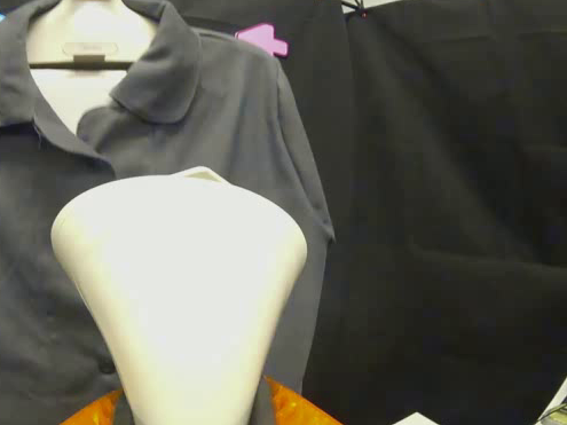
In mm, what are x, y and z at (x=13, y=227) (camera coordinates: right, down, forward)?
(-204, 11, 233)

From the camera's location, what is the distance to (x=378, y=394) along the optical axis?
121.4cm

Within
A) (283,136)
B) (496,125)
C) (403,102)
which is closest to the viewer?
(283,136)

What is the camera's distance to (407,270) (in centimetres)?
120.7

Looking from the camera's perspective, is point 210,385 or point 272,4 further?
point 272,4

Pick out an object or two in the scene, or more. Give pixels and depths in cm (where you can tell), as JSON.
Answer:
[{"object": "black cloth wall", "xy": [505, 183], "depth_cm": 100.7}, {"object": "cream hanger form", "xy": [91, 22]}]

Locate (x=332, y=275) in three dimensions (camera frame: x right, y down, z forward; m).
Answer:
(0.190, 0.263, 1.377)

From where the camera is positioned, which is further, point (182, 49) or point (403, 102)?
point (403, 102)

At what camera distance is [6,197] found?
0.23 metres

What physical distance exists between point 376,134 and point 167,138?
111.6cm

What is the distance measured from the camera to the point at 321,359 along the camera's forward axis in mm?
1371

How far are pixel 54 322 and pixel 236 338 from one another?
0.701 ft

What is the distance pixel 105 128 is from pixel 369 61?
4.252 feet

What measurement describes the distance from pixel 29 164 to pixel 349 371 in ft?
4.47

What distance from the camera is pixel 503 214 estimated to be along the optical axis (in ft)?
3.32

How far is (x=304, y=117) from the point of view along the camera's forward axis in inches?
47.09

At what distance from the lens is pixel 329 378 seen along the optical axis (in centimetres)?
134.3

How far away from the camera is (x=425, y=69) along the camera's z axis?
117.4 cm
